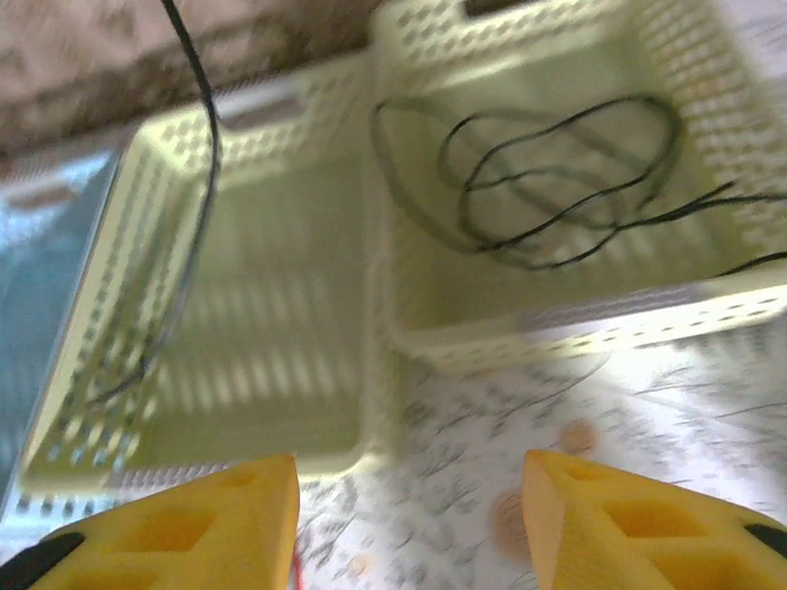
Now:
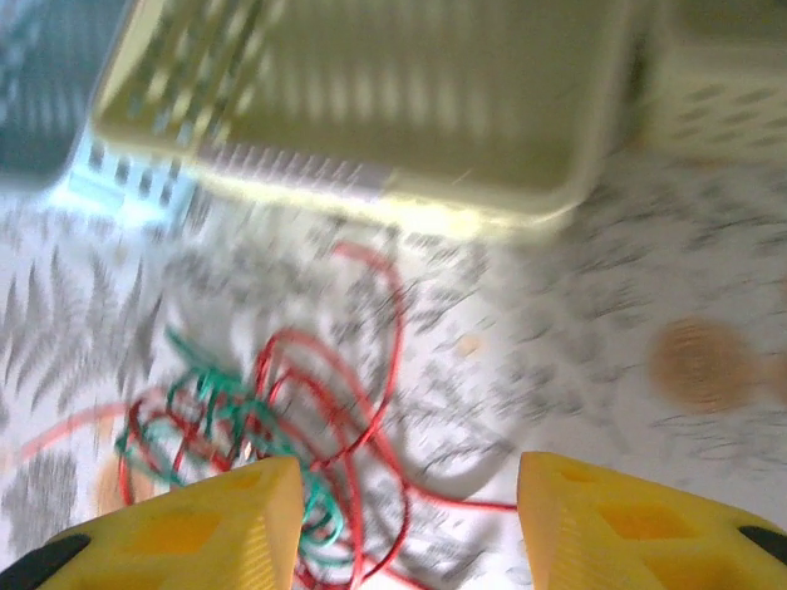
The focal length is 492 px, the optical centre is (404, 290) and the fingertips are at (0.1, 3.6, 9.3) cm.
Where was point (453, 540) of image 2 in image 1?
out of view
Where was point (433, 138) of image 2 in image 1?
[298, 401]
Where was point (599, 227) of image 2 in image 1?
[428, 438]
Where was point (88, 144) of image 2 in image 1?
[15, 495]
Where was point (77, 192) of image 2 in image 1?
[5, 539]
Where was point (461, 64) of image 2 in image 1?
[306, 341]
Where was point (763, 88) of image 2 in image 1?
[477, 348]
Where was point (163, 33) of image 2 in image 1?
[75, 388]
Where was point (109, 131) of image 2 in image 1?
[34, 479]
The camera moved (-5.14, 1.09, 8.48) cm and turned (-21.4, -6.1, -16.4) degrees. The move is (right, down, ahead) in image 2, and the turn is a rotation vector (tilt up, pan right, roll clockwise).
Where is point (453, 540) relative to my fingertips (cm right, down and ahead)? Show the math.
In image 1: out of view, so can't triangulate
Depth by eye ~ 21.2 cm
Right of the camera ~ 2.2 cm
Down from the camera ~ 10.9 cm
Offset = (right, down, depth) - fingertips = (2.2, 10.9, 21.2) - (0.1, 3.6, 9.3) = (2.1, 7.3, 11.9) cm
Between the fingers? no
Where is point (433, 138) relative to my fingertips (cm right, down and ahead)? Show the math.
In image 1: (298, 401)
Lens distortion: small
Corrected for the turn = (298, 401) rotated by (21.4, 6.1, 16.4) degrees = (352, 190)
Parallax in x = 352 - 433 = -81 px
Pixels from centre = 352 - 404 = -52 px
Depth = (focal length * move right - pixels from centre * move ahead) / parallax = (492 * (-5.14) - (-52) * 8.48) / (-81) = (-2528.88 - (-440.96)) / (-81) = -2087.92 / (-81) = 25.8 cm
Right of the camera = (x - centre x) * depth / focal length = (433 - 404) * 25.8 / 492 = 1.5 cm
Down from the camera = (y - centre y) * depth / focal length = (138 - 290) * 25.8 / 492 = -8.0 cm
Offset = (right, down, depth) - fingertips = (1.5, -8.0, 25.8) - (0.1, 3.6, 9.3) = (1.4, -11.6, 16.5) cm
Between the fingers? no
